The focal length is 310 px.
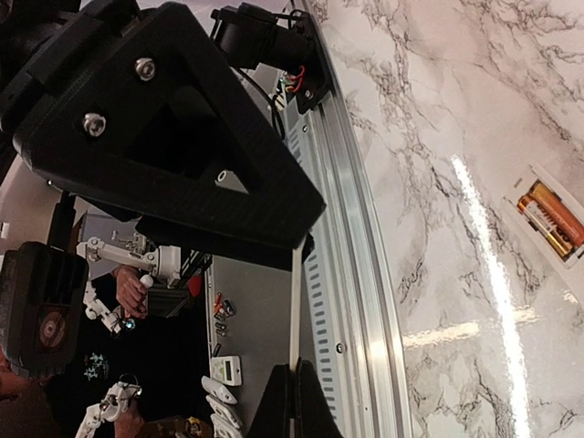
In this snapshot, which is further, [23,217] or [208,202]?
[23,217]

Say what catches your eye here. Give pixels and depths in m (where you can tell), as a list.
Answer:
- white remote control (526, 182): 0.145 m
- thin white plate (294, 311)

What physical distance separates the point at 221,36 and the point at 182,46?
1.102 feet

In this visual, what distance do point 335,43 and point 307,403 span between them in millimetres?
417

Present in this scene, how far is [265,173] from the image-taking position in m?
0.078

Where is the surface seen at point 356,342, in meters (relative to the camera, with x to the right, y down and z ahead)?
(0.069, 0.121, 0.281)

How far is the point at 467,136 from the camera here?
20.3 centimetres

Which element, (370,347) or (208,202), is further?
(370,347)

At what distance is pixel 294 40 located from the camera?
1.283 ft

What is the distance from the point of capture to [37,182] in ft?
0.327

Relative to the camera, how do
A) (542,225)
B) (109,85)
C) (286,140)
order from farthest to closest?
(286,140) → (542,225) → (109,85)

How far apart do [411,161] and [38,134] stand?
25.7 centimetres

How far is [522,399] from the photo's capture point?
0.135m

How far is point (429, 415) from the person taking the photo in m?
0.193

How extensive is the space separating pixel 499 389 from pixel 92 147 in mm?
244

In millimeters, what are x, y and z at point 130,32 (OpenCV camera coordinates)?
(-44, -53, 72)

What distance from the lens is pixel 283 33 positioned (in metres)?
0.383

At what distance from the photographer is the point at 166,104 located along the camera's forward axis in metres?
0.088
